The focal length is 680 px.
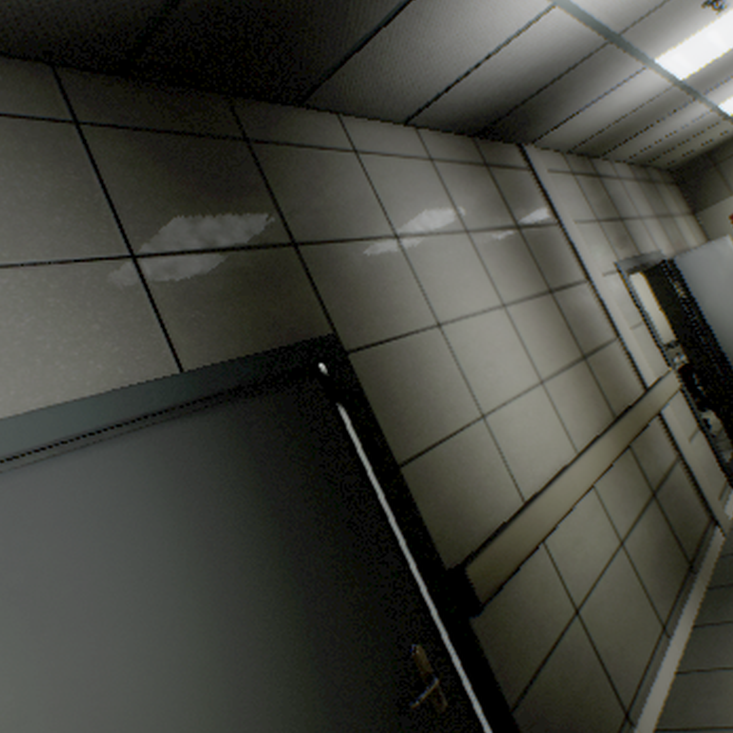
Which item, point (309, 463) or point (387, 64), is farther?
point (387, 64)

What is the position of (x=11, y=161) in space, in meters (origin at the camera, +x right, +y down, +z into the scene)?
(-1.03, -0.59, 1.84)

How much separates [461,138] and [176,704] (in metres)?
3.98

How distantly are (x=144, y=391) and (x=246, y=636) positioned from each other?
73cm

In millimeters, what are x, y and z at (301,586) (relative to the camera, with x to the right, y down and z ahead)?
(-207, 665, 2040)

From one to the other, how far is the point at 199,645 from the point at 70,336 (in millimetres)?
886

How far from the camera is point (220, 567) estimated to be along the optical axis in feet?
6.05

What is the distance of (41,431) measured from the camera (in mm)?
1581

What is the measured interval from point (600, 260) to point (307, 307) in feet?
13.0

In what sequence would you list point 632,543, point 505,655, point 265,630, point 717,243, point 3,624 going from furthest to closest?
1. point 717,243
2. point 632,543
3. point 505,655
4. point 265,630
5. point 3,624

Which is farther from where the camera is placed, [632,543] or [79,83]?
[632,543]

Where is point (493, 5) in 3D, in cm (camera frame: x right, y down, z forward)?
(55, -163, 312)

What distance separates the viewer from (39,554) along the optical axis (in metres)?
1.48

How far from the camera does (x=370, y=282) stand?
9.99 ft

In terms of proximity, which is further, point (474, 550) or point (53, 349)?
point (474, 550)

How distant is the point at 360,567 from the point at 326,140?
79.6 inches

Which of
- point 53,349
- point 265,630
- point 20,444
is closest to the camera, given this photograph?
point 20,444

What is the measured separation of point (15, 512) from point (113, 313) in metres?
0.66

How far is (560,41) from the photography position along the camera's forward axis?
12.7 feet

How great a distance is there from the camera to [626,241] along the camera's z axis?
679 cm

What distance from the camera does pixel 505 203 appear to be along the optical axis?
15.6 ft

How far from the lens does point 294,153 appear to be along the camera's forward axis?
2993 millimetres

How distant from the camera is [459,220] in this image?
405cm
